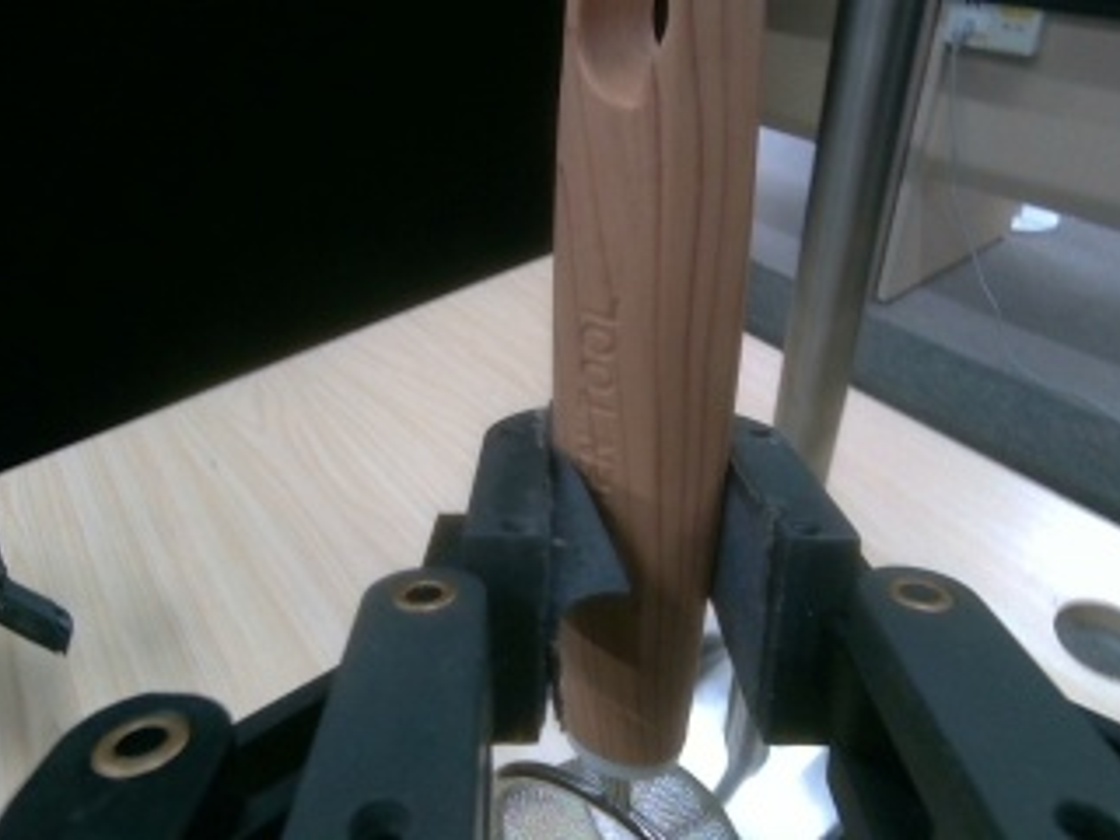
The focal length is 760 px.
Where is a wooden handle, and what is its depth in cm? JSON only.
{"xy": [656, 134], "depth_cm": 7.5}
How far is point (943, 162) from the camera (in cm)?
179.1
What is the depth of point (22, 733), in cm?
37.7
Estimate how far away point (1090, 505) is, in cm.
150.6
